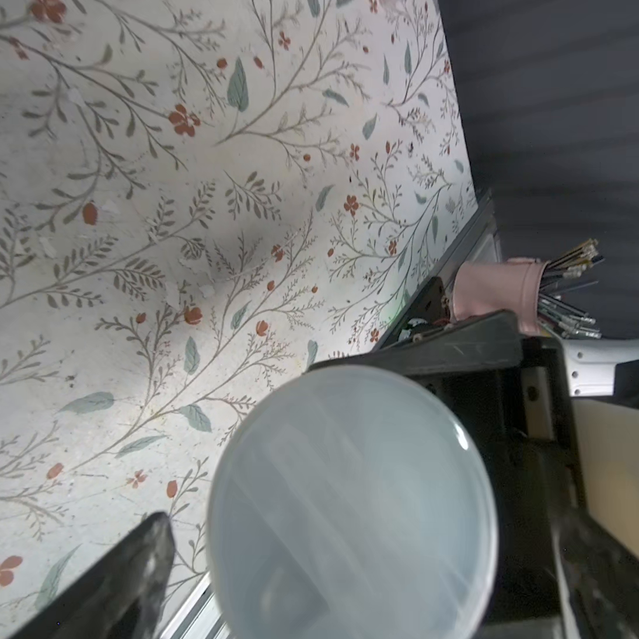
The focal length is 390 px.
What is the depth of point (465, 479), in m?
0.10
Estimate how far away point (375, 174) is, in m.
0.40
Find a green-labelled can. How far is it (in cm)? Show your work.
Position in the image: (350, 515)
Opposite edges: (208, 511), (496, 511)
Size in the image = 496 - 208 = 288 px
Actual size: about 7.3 cm
Distance from the camera = focal length * actual size / size in the image = 390 * 7.3 / 288 = 9.9 cm
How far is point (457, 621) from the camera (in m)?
0.09
